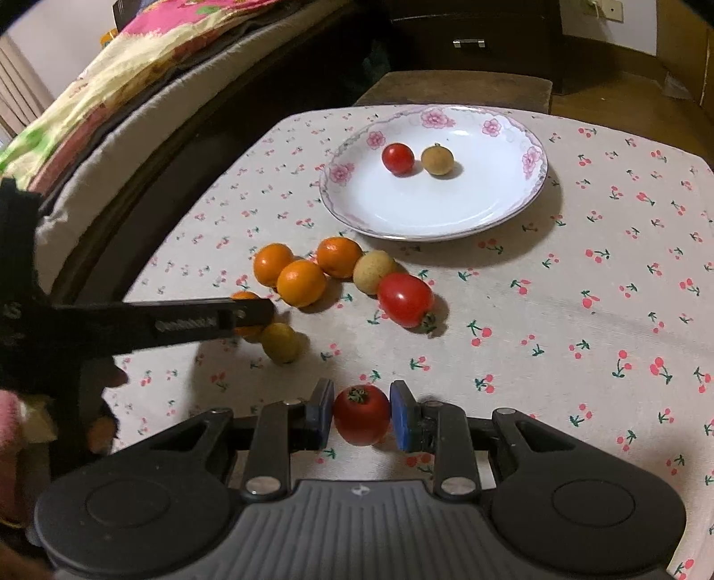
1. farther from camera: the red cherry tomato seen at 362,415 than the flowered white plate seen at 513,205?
Nope.
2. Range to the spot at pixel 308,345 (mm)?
Roughly 229 millimetres.
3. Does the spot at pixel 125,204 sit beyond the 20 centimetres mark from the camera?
Yep.
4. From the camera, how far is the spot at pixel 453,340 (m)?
Roughly 0.198 metres.
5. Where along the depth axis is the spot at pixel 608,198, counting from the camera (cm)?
Roughly 20.6 centimetres.
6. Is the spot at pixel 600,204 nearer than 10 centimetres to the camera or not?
Nope.
